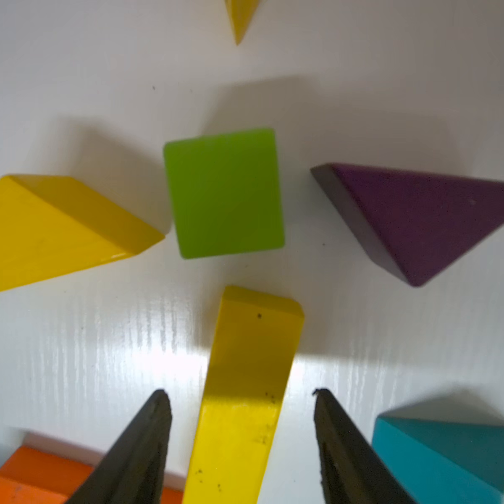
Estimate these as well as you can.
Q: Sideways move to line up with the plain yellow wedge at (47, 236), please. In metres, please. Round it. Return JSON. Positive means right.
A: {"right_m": -0.06}
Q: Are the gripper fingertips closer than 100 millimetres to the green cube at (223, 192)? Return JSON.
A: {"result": true}
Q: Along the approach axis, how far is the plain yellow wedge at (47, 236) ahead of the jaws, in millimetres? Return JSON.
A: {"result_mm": 14}
